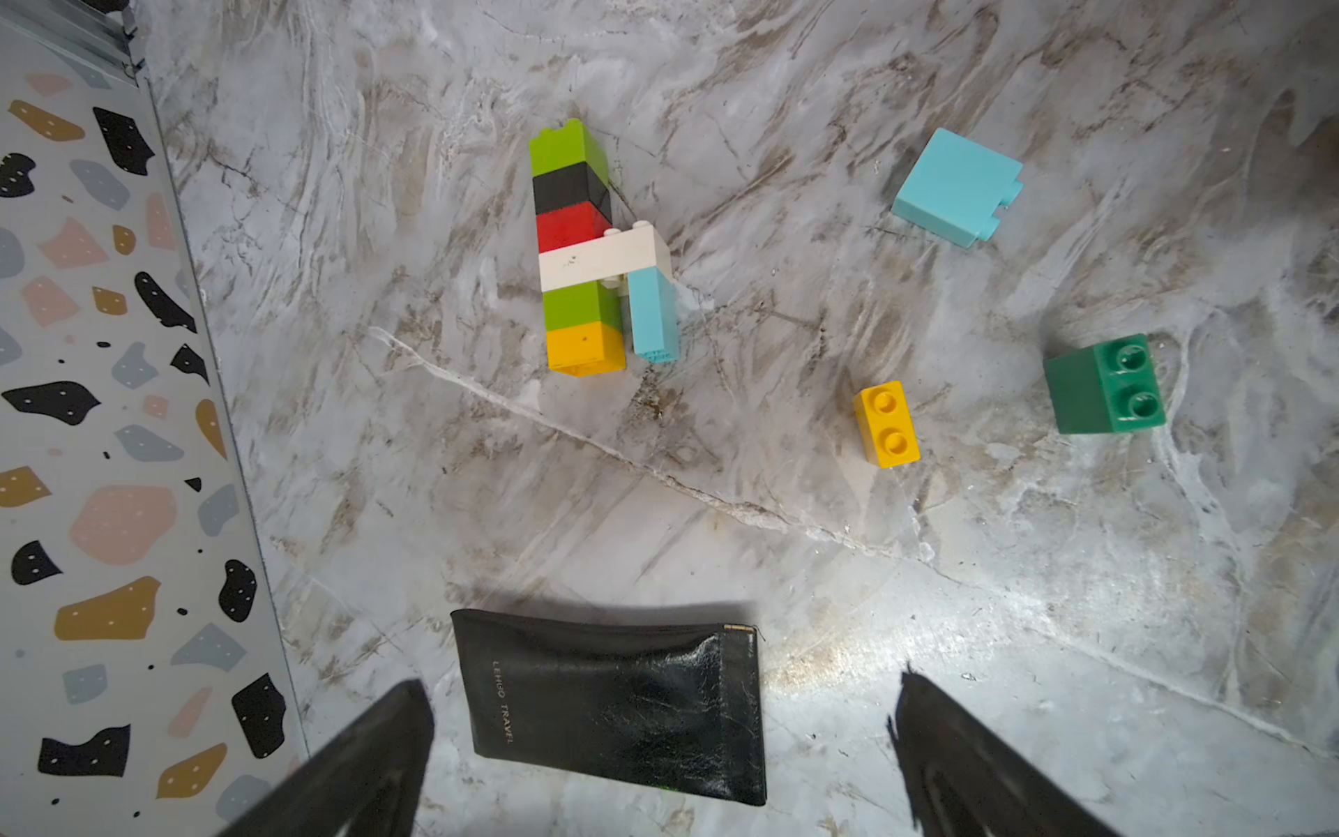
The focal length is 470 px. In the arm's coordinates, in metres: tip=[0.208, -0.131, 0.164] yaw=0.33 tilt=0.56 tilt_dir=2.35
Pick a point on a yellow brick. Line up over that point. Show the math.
Yellow brick: at (888, 424)
Going straight down, the gripper lands at: (741, 545)
Error right in the image ≈ 0.065 m
Error up in the image ≈ 0.058 m
Image right, in the arm's axes = (cos(yaw), sin(yaw)) = (cos(0.33), sin(0.33)) = (0.946, 0.324)
Image up, in the arm's axes = (-sin(yaw), cos(yaw)) = (-0.324, 0.946)
Move = error right × image right + error up × image up = 0.065 × (0.946, 0.324) + 0.058 × (-0.324, 0.946) = (0.043, 0.076) m
New position = tip + move = (0.208, -0.131) + (0.043, 0.076) = (0.251, -0.055) m
Length of the move = √(0.043² + 0.076²) = 0.087 m
Already lined up (within 0.02 m)? 0.087 ≥ 0.02, so no
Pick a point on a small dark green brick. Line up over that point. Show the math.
Small dark green brick: at (1104, 384)
Going straight down, the gripper lands at: (741, 545)
Error right in the image ≈ 0.140 m
Error up in the image ≈ 0.070 m
Image right, in the arm's axes = (cos(yaw), sin(yaw)) = (cos(0.33), sin(0.33)) = (0.946, 0.324)
Image up, in the arm's axes = (-sin(yaw), cos(yaw)) = (-0.324, 0.946)
Move = error right × image right + error up × image up = 0.140 × (0.946, 0.324) + 0.070 × (-0.324, 0.946) = (0.110, 0.112) m
New position = tip + move = (0.208, -0.131) + (0.110, 0.112) = (0.318, -0.019) m
Length of the move = √(0.110² + 0.112²) = 0.157 m
Already lined up (within 0.02 m)? 0.157 ≥ 0.02, so no
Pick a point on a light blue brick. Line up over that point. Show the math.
Light blue brick: at (956, 187)
Going straight down, the gripper lands at: (741, 545)
Error right in the image ≈ 0.098 m
Error up in the image ≈ 0.157 m
Image right, in the arm's axes = (cos(yaw), sin(yaw)) = (cos(0.33), sin(0.33)) = (0.946, 0.324)
Image up, in the arm's axes = (-sin(yaw), cos(yaw)) = (-0.324, 0.946)
Move = error right × image right + error up × image up = 0.098 × (0.946, 0.324) + 0.157 × (-0.324, 0.946) = (0.042, 0.180) m
New position = tip + move = (0.208, -0.131) + (0.042, 0.180) = (0.250, 0.049) m
Length of the move = √(0.042² + 0.180²) = 0.185 m
Already lined up (within 0.02 m)? 0.185 ≥ 0.02, so no
